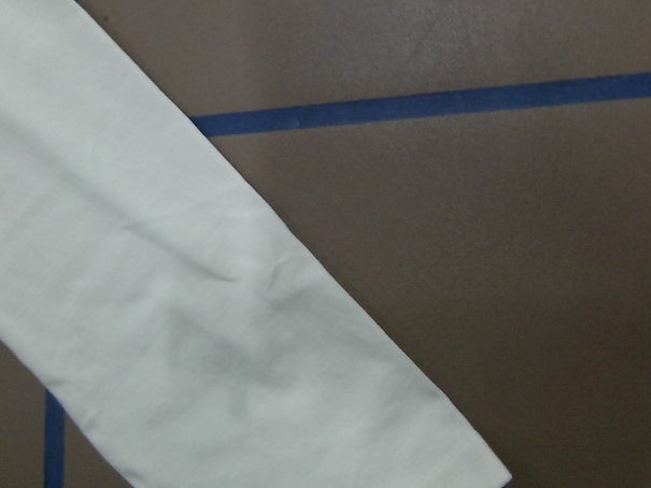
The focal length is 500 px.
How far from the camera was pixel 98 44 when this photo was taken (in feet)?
0.738

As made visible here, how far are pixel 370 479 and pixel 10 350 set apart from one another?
167 millimetres

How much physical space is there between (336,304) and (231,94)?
102mm

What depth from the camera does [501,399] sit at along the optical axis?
0.623 ft

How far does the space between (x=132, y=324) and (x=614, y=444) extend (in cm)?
19.3

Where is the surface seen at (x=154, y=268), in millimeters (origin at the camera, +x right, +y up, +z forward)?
(-74, -10, 213)

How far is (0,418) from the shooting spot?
0.719 feet

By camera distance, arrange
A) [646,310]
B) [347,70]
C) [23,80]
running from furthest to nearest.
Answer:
1. [23,80]
2. [347,70]
3. [646,310]

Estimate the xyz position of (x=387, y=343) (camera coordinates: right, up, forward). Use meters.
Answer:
(0.024, -0.039, 0.196)

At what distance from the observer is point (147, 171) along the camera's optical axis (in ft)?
0.709

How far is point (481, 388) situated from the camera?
7.54 inches

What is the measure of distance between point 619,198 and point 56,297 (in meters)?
0.234

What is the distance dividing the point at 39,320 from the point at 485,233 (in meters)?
0.193

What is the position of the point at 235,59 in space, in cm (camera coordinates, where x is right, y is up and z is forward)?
(-4.0, 8.1, 21.7)

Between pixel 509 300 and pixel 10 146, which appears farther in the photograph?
pixel 10 146

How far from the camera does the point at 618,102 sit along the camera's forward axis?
19.2cm

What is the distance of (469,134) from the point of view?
0.654ft

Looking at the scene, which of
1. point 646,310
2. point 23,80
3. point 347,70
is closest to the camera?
point 646,310

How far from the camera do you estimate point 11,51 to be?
23.4 centimetres

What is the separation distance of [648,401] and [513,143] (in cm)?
10.7

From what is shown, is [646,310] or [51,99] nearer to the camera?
[646,310]

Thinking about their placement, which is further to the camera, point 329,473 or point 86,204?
point 86,204

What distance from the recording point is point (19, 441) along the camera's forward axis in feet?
0.711
